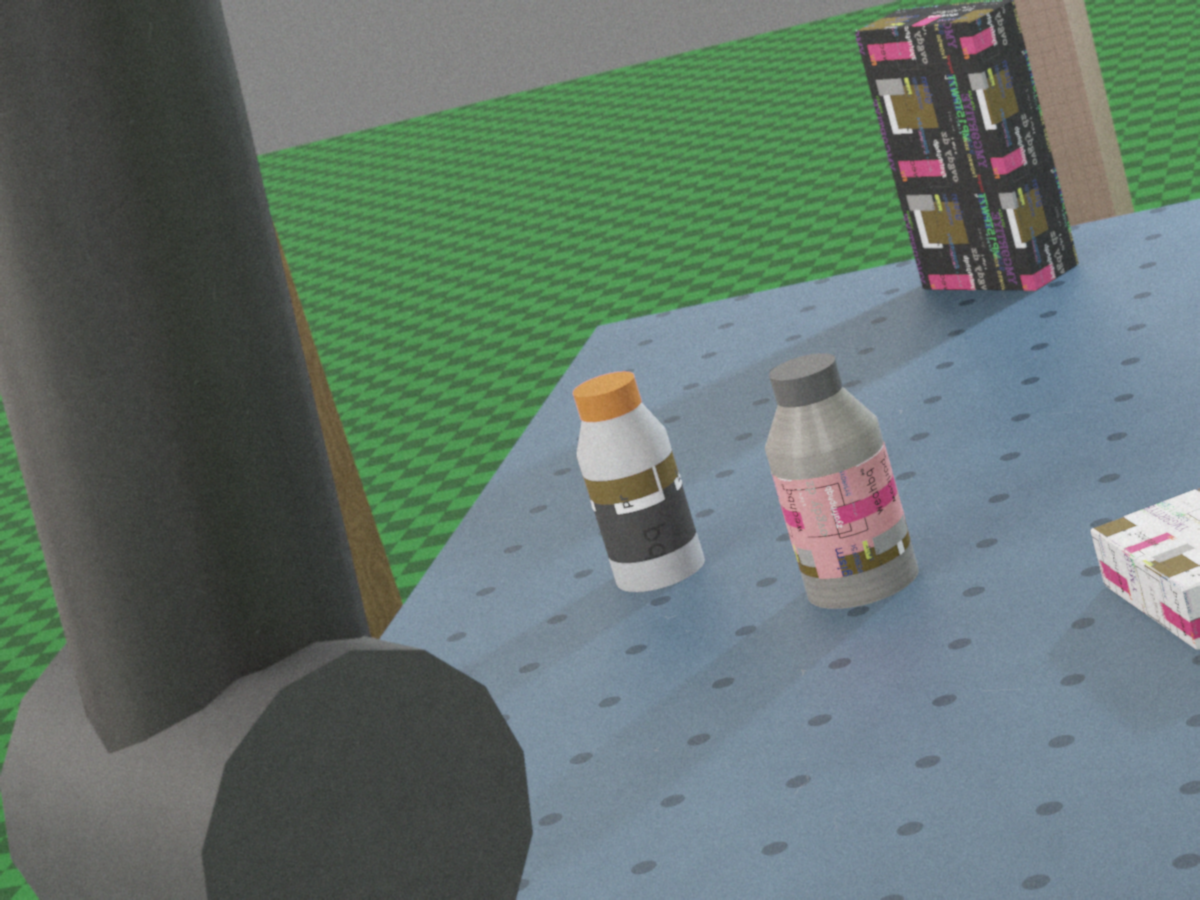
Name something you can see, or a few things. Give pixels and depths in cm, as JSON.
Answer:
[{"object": "box", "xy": [968, 146], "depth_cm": 158.7}]

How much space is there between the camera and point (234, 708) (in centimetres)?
75.0

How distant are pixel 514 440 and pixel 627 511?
2.438 metres

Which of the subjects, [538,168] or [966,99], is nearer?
[966,99]

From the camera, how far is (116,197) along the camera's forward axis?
727 millimetres

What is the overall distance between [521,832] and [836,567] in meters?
0.466

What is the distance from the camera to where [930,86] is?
1589 millimetres

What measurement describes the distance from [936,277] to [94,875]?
3.131ft

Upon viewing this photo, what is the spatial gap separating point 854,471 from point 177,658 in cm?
52.3

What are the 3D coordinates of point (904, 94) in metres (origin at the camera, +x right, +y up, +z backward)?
(0.173, 0.202, -1.606)

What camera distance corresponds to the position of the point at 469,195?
206.92 inches

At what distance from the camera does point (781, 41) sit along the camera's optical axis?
5766 mm

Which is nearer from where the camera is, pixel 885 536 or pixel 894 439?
pixel 885 536

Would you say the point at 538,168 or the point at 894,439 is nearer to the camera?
the point at 894,439

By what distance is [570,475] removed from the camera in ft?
5.021

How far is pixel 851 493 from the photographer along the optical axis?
4.032 feet

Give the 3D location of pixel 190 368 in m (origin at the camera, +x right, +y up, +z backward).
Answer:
(-0.107, 0.021, -0.740)

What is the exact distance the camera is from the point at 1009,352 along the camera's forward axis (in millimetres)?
1510
